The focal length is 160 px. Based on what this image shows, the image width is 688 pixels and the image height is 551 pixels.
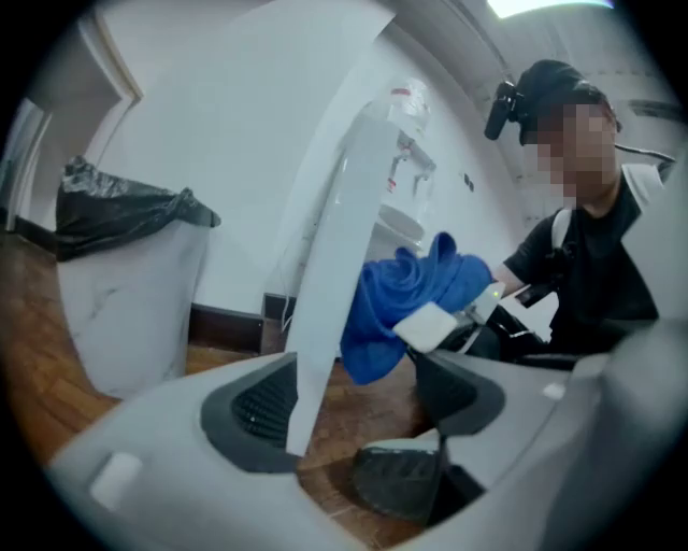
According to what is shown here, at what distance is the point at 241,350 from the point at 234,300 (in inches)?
4.86

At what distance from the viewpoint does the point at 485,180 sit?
136.3cm

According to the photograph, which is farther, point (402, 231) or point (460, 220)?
point (460, 220)

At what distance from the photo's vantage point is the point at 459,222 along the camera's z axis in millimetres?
1157

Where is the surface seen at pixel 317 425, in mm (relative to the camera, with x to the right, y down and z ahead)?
(-53, 265, 223)

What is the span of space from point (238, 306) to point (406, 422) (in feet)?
1.54

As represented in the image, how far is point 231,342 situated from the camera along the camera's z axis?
316 millimetres

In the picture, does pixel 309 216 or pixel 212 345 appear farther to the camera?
pixel 309 216

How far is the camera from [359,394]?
13.03 inches

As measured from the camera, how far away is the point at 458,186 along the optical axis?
1.11 metres

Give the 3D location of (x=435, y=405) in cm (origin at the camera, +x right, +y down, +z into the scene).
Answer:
(4.3, 6.4, 6.1)

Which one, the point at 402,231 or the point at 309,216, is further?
the point at 309,216

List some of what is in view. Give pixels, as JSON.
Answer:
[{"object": "white door", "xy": [334, 270]}]

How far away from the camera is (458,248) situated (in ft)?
3.92

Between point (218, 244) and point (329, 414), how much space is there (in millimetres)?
411

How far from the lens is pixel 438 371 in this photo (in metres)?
0.06

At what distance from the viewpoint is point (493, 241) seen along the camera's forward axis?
1607mm

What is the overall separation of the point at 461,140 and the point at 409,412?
2038 mm
